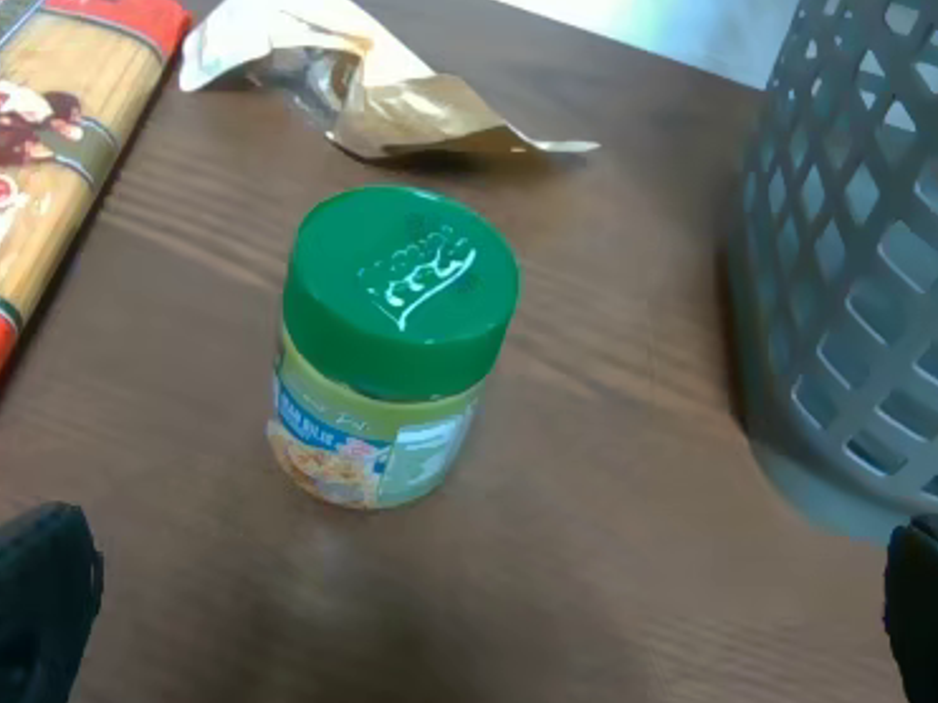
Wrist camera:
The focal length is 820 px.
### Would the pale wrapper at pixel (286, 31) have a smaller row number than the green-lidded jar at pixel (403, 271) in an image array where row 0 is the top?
Yes.

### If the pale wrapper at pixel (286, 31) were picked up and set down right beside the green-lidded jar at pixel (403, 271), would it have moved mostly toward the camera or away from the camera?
Toward the camera.

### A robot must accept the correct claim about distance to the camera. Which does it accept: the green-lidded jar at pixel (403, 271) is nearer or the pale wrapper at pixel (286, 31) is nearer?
The green-lidded jar is nearer.

